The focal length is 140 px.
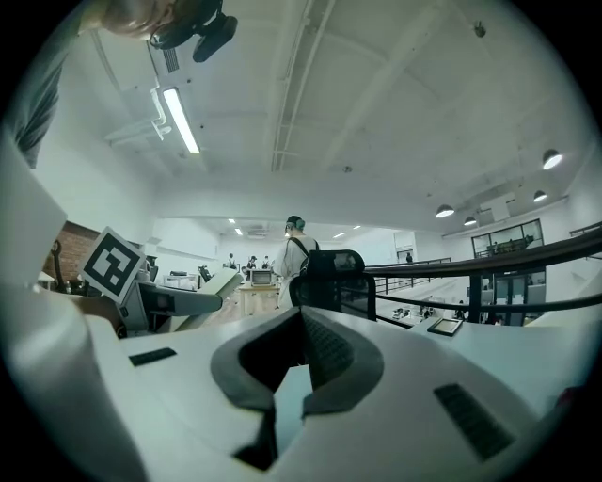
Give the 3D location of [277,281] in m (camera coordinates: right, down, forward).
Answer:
(-0.407, 0.722, 2.287)

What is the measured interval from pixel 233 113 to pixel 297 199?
207.2 cm

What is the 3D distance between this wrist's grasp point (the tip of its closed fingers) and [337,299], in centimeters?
70.3

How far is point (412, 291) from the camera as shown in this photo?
3.525 meters

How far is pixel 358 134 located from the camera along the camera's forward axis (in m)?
2.240

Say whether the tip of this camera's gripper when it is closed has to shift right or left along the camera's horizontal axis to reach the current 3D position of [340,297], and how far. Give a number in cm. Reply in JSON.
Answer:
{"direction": "right", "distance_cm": 22.3}

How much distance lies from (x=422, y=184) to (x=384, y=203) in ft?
4.649

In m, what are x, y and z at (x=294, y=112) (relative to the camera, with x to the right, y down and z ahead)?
(-0.099, -1.897, 1.720)

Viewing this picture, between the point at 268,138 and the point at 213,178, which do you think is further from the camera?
the point at 213,178

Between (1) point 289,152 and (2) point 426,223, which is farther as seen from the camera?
(2) point 426,223

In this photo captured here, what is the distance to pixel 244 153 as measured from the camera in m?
2.560

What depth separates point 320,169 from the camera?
326.4 centimetres

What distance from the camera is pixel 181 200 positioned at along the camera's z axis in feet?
8.454

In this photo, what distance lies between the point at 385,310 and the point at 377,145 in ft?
12.889

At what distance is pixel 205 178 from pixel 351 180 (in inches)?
140.28

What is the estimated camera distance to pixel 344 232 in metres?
4.883

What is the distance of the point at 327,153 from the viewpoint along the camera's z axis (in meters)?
2.776

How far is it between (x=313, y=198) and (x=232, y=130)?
2.157 metres

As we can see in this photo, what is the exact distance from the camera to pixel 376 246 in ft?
15.662

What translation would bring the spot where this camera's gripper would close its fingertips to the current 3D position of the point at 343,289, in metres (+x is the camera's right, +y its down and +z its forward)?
(0.242, 0.229, 0.639)

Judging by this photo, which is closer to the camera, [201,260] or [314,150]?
[314,150]

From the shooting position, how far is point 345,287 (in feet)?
2.467

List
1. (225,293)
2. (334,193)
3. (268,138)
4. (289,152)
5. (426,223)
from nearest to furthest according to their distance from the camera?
(225,293), (268,138), (289,152), (334,193), (426,223)

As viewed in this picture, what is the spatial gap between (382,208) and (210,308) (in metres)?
4.268

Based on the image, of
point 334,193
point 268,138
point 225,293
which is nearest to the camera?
point 225,293

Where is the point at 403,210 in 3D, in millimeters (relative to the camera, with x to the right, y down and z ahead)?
(3068, -853, 3718)

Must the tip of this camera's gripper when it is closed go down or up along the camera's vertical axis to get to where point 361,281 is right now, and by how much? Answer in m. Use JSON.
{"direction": "down", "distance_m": 0.196}
